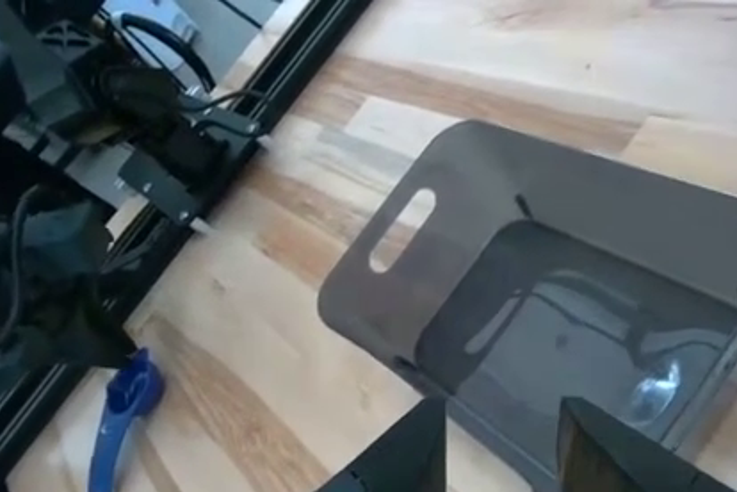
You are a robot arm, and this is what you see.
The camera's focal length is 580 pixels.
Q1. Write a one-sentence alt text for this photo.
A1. A tilted view over a wooden tabletop shows a grey plastic bin, a blue scoop-like item and some black equipment along a dark rail.

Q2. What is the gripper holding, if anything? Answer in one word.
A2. Nothing

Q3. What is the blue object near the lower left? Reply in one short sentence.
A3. It looks like a blue plastic measuring spoon or scoop.

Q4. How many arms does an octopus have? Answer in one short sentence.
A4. An octopus has eight arms.

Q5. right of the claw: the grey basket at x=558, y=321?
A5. yes

